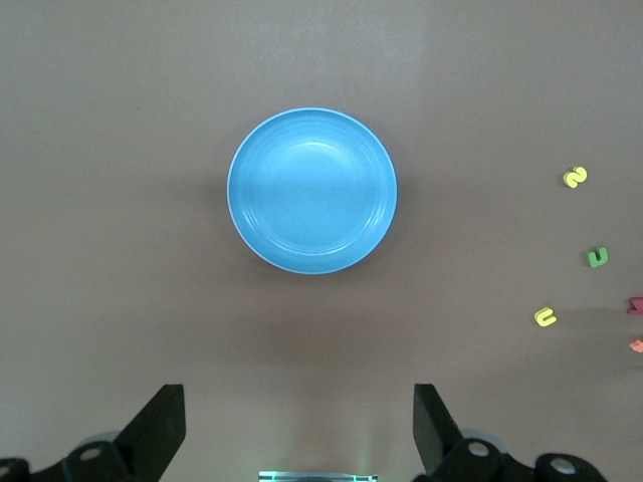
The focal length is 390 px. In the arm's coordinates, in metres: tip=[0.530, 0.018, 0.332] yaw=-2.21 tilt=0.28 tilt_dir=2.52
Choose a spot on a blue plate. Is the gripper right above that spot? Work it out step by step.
Blue plate: pixel (313, 188)
Going straight down, the gripper lands at: (313, 198)
Gap right in the image ~ 0.000 m
Gap up in the image ~ 0.013 m
Image right, in the arm's axes = (cos(yaw), sin(yaw)) = (cos(-2.21), sin(-2.21)) = (-0.597, -0.803)
Image up, in the arm's axes = (-sin(yaw), cos(yaw)) = (0.803, -0.597)
Move = gap right * image right + gap up * image up = 0.000 * (-0.597, -0.803) + 0.013 * (0.803, -0.597) = (0.010, -0.008) m
Goal = tip + move = (0.530, 0.018) + (0.010, -0.008) = (0.540, 0.010) m
Length of the move = sqrt(0.010**2 + (-0.008)**2) = 0.013 m
Lined up (within 0.02 m)? 0.013 < 0.02, so yes
